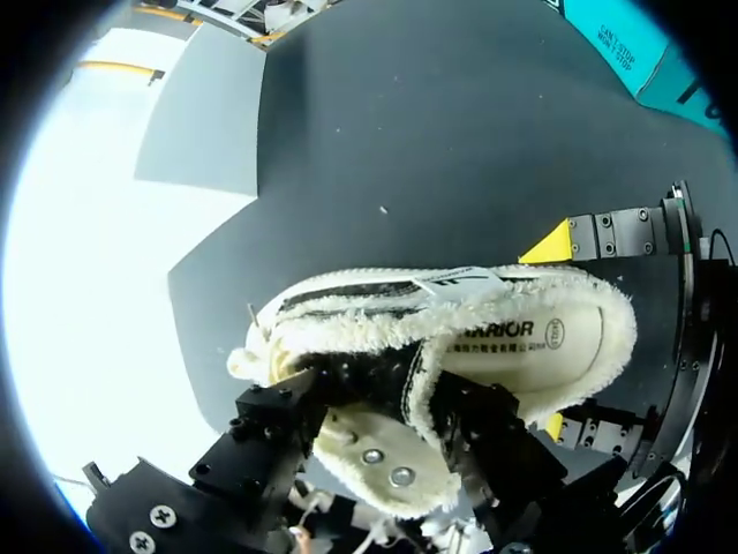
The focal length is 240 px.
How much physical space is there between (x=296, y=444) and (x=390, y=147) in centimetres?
19.1

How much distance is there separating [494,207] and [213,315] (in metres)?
0.367

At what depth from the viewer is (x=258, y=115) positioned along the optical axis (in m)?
0.229

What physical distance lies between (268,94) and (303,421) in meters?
0.357

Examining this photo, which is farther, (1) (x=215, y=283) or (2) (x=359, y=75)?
(1) (x=215, y=283)

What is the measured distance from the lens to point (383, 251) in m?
0.175

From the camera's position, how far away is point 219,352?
12.04 inches

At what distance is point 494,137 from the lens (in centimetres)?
13.1

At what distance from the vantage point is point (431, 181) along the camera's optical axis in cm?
15.5

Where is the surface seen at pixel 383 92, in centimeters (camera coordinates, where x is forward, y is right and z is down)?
(16.2, 0.6, -16.4)

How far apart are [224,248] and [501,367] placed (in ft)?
1.056

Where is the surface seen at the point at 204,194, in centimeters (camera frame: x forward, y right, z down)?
(17.4, -15.9, -8.3)

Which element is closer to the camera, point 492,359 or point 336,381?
point 336,381

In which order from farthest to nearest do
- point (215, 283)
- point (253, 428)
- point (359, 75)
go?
point (215, 283) → point (359, 75) → point (253, 428)

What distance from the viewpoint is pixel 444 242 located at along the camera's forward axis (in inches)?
6.12

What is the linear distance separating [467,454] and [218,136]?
0.297 m

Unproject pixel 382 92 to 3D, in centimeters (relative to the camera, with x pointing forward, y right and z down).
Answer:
(16.2, 0.5, -16.4)

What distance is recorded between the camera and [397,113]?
0.523 ft

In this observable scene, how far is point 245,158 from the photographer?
0.681ft

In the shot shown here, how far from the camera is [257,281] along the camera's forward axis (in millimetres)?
241

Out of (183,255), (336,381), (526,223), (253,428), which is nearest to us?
(253,428)

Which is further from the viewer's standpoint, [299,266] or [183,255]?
[183,255]

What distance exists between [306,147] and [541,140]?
0.661 feet
